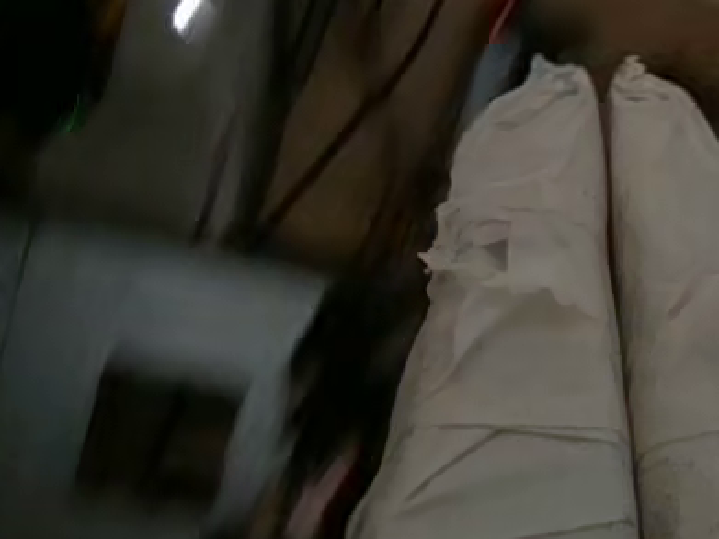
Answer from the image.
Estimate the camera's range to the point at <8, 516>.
About 47.6 cm
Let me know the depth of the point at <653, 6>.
About 101.3 cm
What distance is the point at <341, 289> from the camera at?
About 45.3 cm
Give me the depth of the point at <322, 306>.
About 45.6 cm
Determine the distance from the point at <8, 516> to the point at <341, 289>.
About 15.4 cm
